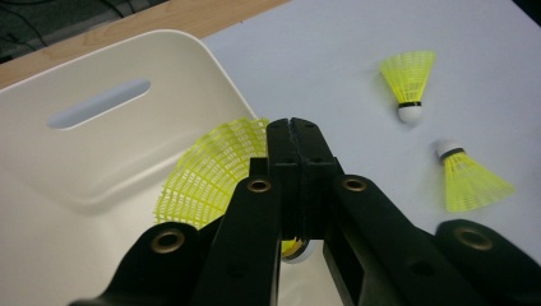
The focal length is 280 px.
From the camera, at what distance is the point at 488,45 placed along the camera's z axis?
418mm

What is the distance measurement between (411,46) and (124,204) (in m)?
0.436

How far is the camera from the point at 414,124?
0.361 m

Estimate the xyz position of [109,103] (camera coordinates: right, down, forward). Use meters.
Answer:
(-0.198, -0.060, 0.340)

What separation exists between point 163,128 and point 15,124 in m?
0.118

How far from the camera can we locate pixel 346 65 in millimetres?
383

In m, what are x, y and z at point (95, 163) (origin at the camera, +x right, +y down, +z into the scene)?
(-0.176, 0.012, 0.277)

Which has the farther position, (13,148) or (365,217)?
(13,148)

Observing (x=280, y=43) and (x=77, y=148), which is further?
(x=280, y=43)

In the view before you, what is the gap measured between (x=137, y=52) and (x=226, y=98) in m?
0.073

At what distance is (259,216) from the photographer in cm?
6.7

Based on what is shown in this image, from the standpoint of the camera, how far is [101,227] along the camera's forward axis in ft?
0.934

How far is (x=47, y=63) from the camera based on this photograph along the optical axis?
0.369 metres

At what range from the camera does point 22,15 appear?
1.137 m

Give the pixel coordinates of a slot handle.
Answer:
(98, 102)

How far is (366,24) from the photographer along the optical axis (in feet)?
1.347

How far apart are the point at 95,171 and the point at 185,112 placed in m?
0.112

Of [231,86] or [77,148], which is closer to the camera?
[231,86]
